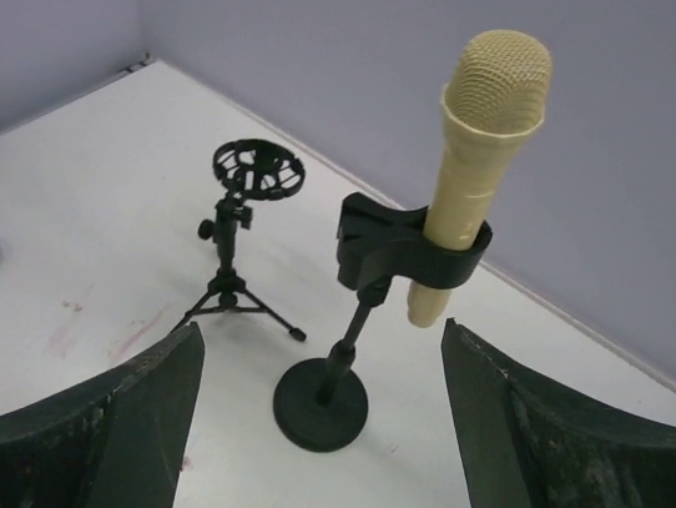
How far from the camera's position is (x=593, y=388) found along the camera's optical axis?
0.641 metres

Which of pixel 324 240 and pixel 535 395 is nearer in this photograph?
pixel 535 395

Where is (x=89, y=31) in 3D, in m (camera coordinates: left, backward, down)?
(0.409, -0.813, -0.364)

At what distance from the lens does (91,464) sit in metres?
0.083

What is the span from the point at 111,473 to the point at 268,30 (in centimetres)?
74.5

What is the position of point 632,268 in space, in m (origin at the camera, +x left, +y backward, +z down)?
(-0.378, -0.618, 0.019)

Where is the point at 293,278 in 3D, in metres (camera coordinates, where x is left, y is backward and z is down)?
(0.059, -0.661, 0.034)

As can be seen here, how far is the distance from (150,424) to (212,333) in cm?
50.1

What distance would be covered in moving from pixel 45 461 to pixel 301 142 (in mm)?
786

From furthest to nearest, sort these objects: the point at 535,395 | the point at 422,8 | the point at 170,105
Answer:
the point at 170,105
the point at 422,8
the point at 535,395

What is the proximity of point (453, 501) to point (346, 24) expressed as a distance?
59.8cm

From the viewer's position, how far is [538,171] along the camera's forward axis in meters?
0.616

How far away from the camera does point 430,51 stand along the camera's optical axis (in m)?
0.605

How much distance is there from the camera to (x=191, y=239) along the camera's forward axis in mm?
669

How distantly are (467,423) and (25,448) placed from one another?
3.68 inches

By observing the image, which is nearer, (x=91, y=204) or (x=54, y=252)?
(x=54, y=252)

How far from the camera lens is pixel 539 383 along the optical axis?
0.094 metres

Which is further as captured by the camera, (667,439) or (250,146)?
(250,146)

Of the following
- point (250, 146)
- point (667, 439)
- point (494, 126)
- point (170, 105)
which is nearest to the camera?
point (667, 439)

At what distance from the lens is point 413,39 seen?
1.999ft

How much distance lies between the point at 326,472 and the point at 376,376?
0.130 metres

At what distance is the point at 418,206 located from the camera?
2.521 feet

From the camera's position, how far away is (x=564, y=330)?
0.692 meters
